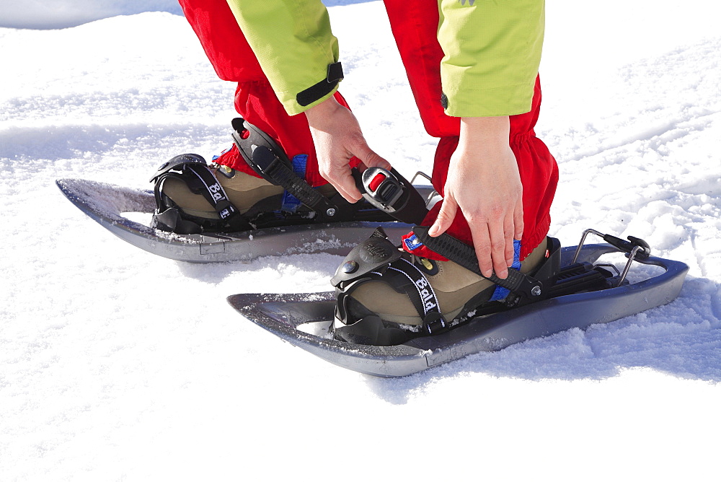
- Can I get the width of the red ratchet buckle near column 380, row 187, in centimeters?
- Maybe 4.7 centimeters.
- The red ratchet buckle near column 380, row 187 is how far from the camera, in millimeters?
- Close to 1112 millimeters.
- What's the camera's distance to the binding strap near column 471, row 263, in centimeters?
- Roughly 110.5 centimeters.
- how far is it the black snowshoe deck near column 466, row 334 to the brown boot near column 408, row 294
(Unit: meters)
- Roughly 0.089 meters.
